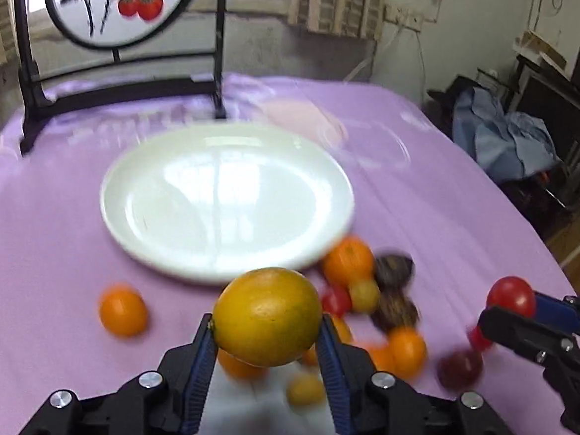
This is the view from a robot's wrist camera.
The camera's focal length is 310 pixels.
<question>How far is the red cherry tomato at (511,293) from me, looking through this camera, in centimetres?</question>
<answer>The depth is 11.2 cm.</answer>
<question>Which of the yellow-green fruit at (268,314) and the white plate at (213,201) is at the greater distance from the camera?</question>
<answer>The white plate, I'd say.</answer>
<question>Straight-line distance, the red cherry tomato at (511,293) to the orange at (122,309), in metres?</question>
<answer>I get 0.236 m.</answer>
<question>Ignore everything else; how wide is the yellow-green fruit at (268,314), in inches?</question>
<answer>I'd put it at 1.6 in.</answer>
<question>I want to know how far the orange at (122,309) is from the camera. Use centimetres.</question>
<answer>19.4 cm.</answer>
